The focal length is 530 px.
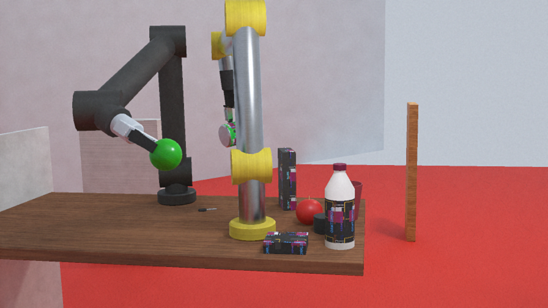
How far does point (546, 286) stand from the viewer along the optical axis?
8.221 feet

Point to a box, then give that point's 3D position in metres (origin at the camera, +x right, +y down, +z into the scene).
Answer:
(287, 178), at (0.037, 0.070, 1.515)

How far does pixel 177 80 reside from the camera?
1.53m

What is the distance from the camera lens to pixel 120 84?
1245 millimetres

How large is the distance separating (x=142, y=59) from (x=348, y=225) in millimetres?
659

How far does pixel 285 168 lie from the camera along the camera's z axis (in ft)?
4.95

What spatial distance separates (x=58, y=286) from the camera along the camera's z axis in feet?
6.18

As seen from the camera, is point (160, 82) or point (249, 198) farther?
point (160, 82)

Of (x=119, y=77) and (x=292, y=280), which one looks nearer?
(x=119, y=77)

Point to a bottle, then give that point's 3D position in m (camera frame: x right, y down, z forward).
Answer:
(339,210), at (0.145, 0.124, 1.173)

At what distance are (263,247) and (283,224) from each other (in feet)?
0.76

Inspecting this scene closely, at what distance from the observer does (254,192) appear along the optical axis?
4.139 ft

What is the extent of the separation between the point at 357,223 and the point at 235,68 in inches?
19.96

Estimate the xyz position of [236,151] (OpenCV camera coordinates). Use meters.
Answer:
(-0.089, -0.006, 1.258)

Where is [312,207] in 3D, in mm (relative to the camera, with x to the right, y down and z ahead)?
(97, 136, 1355)

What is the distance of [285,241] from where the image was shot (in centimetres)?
116.8

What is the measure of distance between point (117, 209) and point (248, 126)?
571 millimetres

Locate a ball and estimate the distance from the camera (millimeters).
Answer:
(166, 154), 1063 millimeters

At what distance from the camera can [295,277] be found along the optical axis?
2.67 meters

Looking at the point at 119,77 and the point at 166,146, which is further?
the point at 119,77
